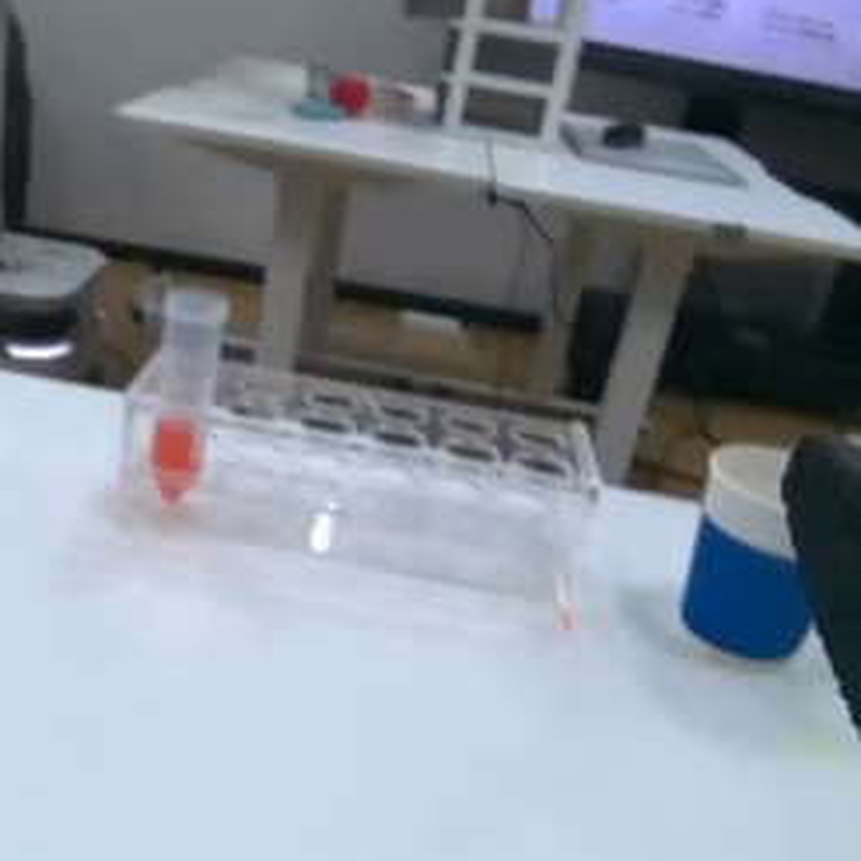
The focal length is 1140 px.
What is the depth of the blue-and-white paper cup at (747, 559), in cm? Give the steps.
Actual size ≈ 10.3 cm
Endpoints: (747, 449), (747, 656)
Size in the image = 656 − 449 = 207 px
Distance from the camera = focal length × actual size ÷ size in the image = 1140 × 10.3 ÷ 207 = 56.7 cm
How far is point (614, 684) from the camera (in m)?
0.53
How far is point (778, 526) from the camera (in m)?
0.52
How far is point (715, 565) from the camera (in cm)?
54.7
